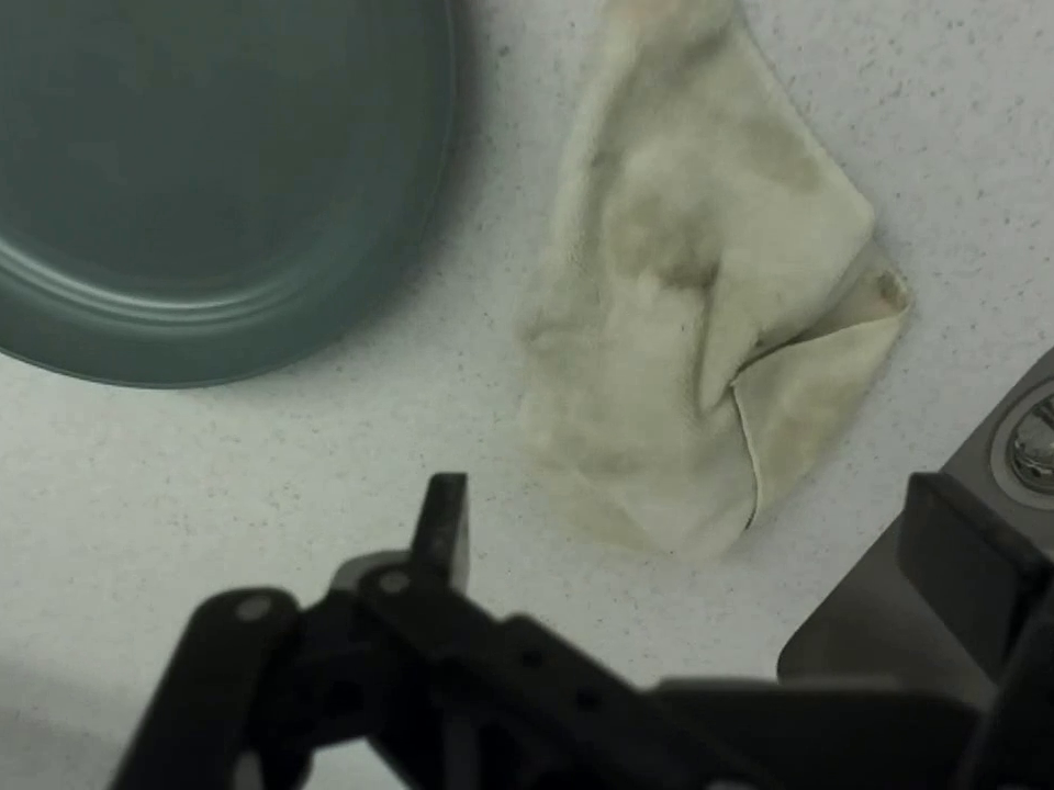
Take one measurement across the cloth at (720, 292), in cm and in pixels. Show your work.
True span ≈ 19.4 cm
Edges: (656, 549), (775, 77)
Span in pixels = √((775 − 656)² + (549 − 77)²) = 487 px
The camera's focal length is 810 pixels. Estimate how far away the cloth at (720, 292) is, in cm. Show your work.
Depth = focal length × true span / span in pixels = 810 × 19.4 / 487 = 32.3 cm
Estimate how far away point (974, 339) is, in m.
0.331
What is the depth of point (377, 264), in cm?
32.5
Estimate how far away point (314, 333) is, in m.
0.341
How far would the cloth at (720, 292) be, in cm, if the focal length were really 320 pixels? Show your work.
Depth = focal length × true span / span in pixels = 320 × 19.4 / 487 = 12.7 cm
